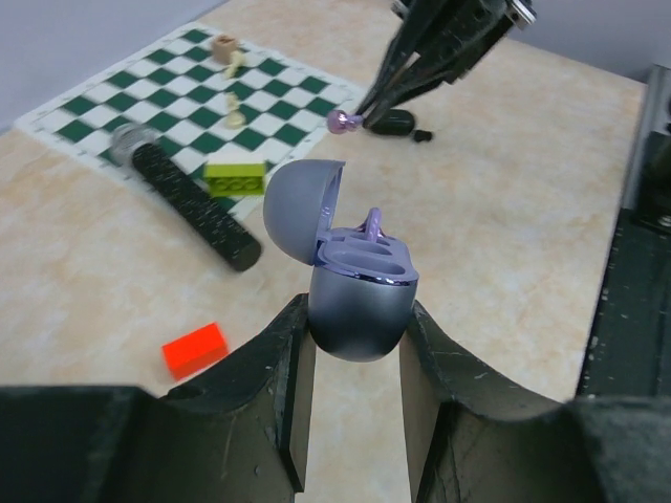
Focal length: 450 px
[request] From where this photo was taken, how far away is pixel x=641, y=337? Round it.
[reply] 44 centimeters
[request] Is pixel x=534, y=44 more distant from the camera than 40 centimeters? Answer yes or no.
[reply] yes
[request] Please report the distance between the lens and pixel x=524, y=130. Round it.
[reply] 63 centimeters
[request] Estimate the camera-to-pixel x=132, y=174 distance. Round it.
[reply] 54 centimeters
